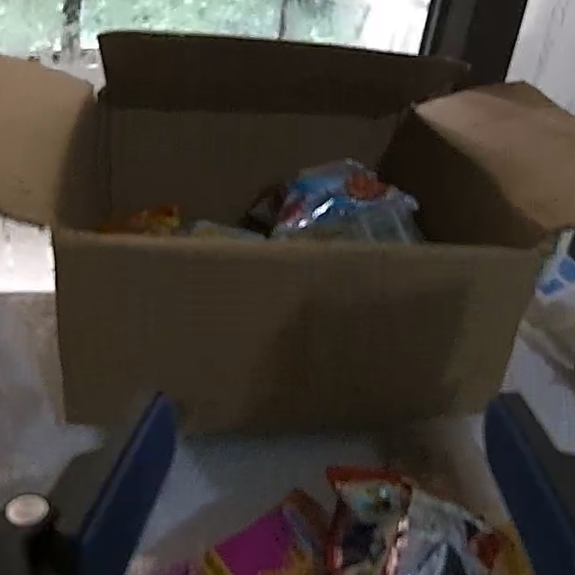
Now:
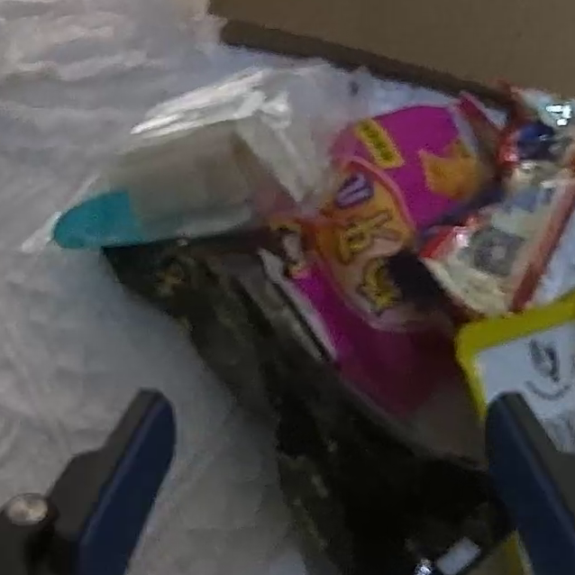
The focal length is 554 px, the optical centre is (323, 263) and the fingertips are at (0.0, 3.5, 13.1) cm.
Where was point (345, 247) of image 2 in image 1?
out of view
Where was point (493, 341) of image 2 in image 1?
out of view
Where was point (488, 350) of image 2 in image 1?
out of view
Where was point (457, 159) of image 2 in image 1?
[294, 564]
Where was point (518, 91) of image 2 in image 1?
[341, 485]
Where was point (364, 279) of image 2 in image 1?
out of view
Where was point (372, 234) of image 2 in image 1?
out of view
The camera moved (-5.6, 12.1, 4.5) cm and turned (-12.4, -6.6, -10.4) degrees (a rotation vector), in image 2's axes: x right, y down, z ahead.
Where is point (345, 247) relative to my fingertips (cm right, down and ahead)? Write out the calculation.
In image 1: out of view, so can't triangulate
Depth ≈ 17.2 cm
Right of the camera = (x - centre x) · depth / focal length = (345 - 323) · 17.2 / 554 = 0.7 cm
Down from the camera = (y - centre y) · depth / focal length = (247 - 263) · 17.2 / 554 = -0.5 cm
Offset = (right, down, depth) - fingertips = (0.7, -0.5, 17.2) - (0.0, 3.5, 13.1) = (0.7, -4.0, 4.1) cm
Between the fingers? no
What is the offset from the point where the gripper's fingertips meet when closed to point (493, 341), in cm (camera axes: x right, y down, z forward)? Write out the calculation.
In image 1: out of view, so can't triangulate
Depth ≈ 13.2 cm
Right of the camera ≈ 4.2 cm
Down from the camera ≈ 1.9 cm
Offset = (right, down, depth) - fingertips = (4.2, 1.9, 13.2) - (0.0, 3.5, 13.1) = (4.2, -1.6, 0.1) cm
Between the fingers? maybe
